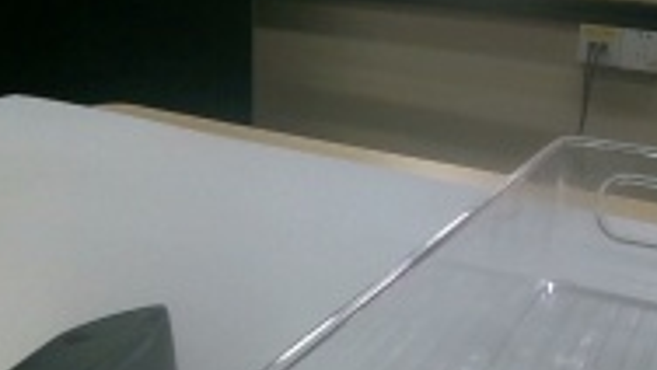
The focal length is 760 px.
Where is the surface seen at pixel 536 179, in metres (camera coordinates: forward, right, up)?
(0.302, 0.084, 0.003)

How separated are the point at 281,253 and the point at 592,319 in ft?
0.54

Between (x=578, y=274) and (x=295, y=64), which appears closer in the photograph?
(x=578, y=274)

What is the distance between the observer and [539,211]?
320mm

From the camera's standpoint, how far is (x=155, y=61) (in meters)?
1.63

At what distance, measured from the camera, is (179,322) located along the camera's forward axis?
33.3cm

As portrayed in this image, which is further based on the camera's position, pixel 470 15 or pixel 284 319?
pixel 470 15

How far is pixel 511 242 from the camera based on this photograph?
29.0cm

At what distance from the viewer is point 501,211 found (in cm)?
27.0

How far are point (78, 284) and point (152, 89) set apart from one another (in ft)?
4.36

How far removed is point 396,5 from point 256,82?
0.42 metres

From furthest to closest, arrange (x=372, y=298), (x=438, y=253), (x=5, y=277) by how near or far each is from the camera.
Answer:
(x=5, y=277) → (x=438, y=253) → (x=372, y=298)

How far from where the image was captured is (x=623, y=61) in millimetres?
1446

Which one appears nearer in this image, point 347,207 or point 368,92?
point 347,207

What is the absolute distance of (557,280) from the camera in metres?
0.35

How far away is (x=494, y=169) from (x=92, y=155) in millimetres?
1211

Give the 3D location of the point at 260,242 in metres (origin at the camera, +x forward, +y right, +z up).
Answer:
(0.418, -0.034, -0.031)

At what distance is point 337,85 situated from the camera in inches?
71.74

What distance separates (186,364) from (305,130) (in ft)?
5.27

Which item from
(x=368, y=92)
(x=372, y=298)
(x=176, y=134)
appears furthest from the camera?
(x=368, y=92)

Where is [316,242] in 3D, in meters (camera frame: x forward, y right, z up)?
(0.416, -0.005, -0.031)

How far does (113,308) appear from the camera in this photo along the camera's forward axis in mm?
350

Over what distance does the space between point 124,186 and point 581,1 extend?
3.917ft
